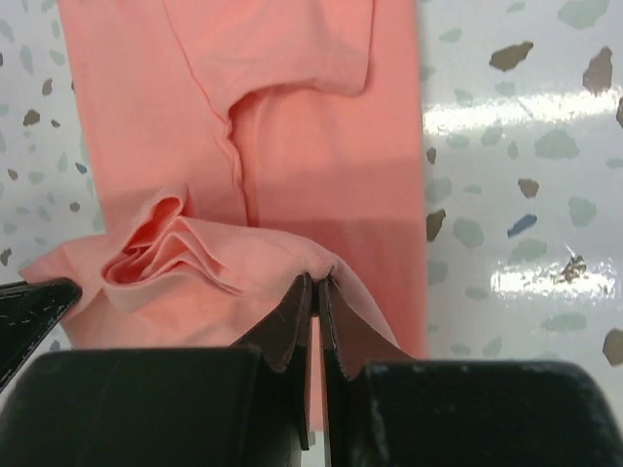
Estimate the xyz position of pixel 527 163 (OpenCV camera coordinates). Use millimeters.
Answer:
(106, -39, 194)

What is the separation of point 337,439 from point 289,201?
0.575ft

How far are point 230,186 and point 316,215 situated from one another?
5.8 cm

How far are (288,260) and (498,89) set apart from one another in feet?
0.454

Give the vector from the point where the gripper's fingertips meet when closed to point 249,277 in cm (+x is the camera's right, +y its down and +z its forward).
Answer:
(-2.7, -0.2, 0.7)

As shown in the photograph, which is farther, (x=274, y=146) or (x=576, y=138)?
(x=274, y=146)

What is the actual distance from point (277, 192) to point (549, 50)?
15.6cm

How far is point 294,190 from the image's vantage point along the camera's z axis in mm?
226

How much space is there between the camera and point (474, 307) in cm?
21.6

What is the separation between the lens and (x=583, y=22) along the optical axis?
0.573 ft

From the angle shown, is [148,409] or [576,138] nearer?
[148,409]

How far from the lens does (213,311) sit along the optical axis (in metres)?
0.190

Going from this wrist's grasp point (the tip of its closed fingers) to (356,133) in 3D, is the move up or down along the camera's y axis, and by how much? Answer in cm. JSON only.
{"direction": "up", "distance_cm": 7.6}

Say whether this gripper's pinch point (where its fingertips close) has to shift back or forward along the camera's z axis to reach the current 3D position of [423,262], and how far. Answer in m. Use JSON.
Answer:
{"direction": "forward", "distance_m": 0.065}

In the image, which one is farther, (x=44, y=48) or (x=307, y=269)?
(x=44, y=48)

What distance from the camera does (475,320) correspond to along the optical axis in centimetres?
21.7

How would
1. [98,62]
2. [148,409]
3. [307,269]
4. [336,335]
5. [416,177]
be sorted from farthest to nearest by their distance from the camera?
[98,62]
[416,177]
[307,269]
[336,335]
[148,409]

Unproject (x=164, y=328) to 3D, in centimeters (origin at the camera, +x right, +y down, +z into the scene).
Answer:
(-8.3, 4.8, 20.4)

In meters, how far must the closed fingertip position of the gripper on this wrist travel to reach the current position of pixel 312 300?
0.024

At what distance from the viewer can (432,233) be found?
0.705 ft

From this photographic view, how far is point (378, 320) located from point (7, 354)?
179mm

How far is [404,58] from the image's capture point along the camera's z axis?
19.8 centimetres

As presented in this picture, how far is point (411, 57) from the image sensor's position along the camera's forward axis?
0.647 feet

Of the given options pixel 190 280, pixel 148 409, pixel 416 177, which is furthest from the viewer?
pixel 416 177

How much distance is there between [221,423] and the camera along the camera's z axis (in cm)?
3.0

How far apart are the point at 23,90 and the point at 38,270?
0.167 m

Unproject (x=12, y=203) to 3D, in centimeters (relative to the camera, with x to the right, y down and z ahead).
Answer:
(-25.3, -2.9, 31.2)
